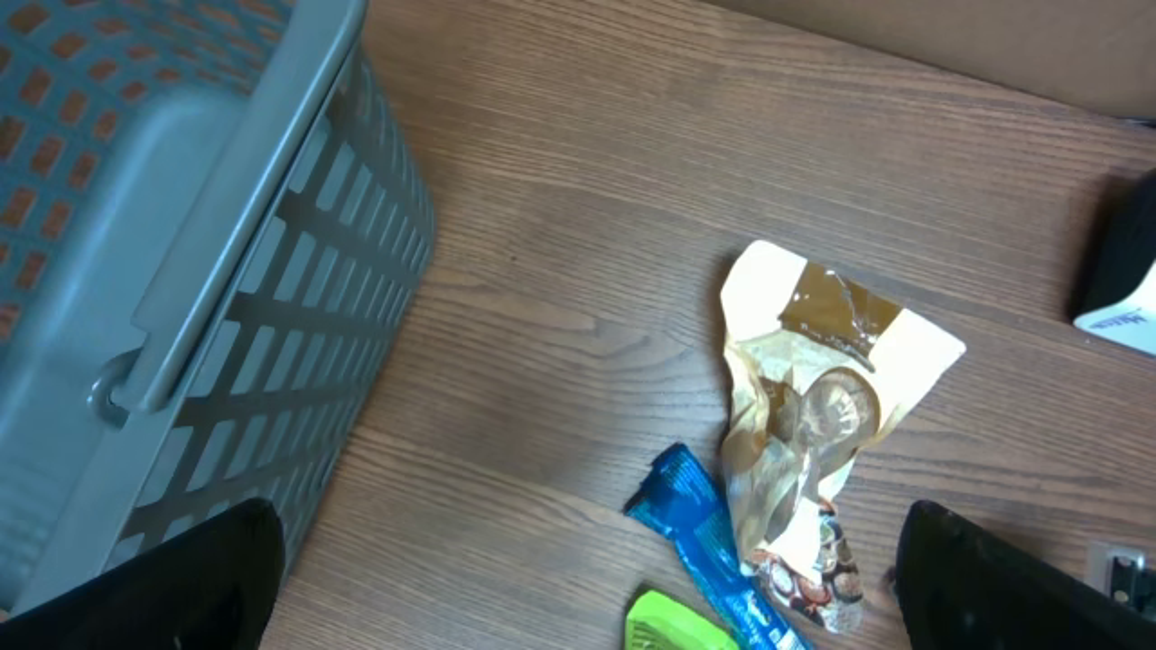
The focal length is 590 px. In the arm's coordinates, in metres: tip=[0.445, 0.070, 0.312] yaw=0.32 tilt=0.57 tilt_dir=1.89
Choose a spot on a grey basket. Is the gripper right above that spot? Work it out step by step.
Grey basket: pixel (219, 215)
Going straight down, the gripper lands at: (576, 429)
Gap right in the picture ~ -0.090 m
Gap up in the picture ~ 0.066 m
Picture right, in the arm's axes = (cos(yaw), sin(yaw)) = (cos(0.32), sin(0.32)) = (0.949, 0.315)
Picture up, in the arm's axes = (-sin(yaw), cos(yaw)) = (-0.315, 0.949)
Move = gap right * picture right + gap up * picture up = -0.090 * (0.949, 0.315) + 0.066 * (-0.315, 0.949) = (-0.106, 0.034) m
New position = tip + move = (0.445, 0.070) + (-0.106, 0.034) = (0.339, 0.104) m
Distance to move = sqrt((-0.106)**2 + 0.034**2) = 0.111 m
Lined up (within 0.02 m)? 0.111 >= 0.02, so no
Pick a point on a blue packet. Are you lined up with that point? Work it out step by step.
Blue packet: pixel (676, 504)
Going straight down, the gripper lands at: (576, 429)
Gap right in the picture ~ 0.065 m
Gap up in the picture ~ -0.046 m
Picture right, in the arm's axes = (cos(yaw), sin(yaw)) = (cos(0.32), sin(0.32)) = (0.949, 0.315)
Picture up, in the arm's axes = (-sin(yaw), cos(yaw)) = (-0.315, 0.949)
Move = gap right * picture right + gap up * picture up = 0.065 * (0.949, 0.315) + (-0.046) * (-0.315, 0.949) = (0.076, -0.023) m
New position = tip + move = (0.445, 0.070) + (0.076, -0.023) = (0.521, 0.047) m
Distance to move = sqrt(0.076**2 + (-0.023)**2) = 0.079 m
Lined up (within 0.02 m)? 0.079 >= 0.02, so no
